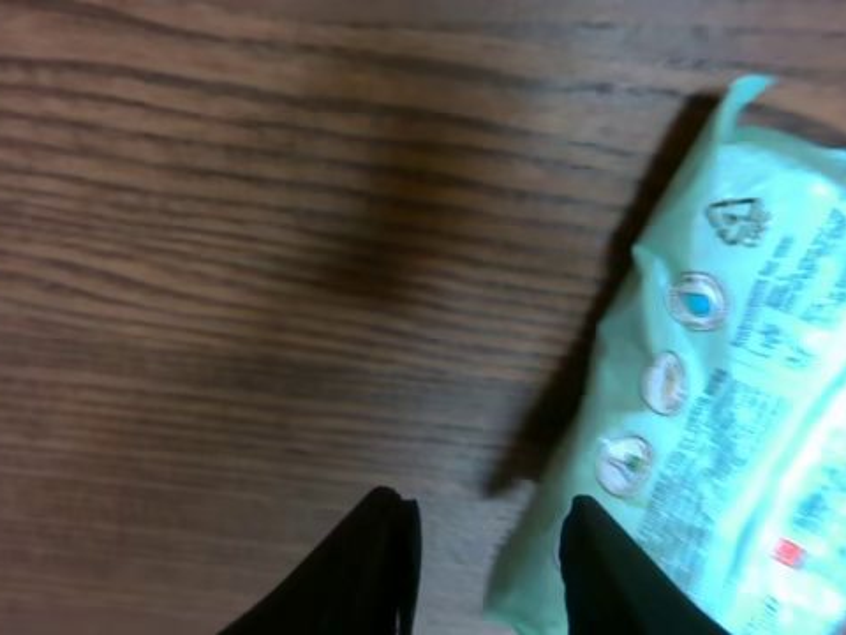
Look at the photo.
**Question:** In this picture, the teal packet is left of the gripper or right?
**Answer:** Right.

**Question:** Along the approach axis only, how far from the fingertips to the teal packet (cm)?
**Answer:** 2.4 centimetres.

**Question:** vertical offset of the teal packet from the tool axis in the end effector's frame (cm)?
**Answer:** Up 2.4 centimetres.

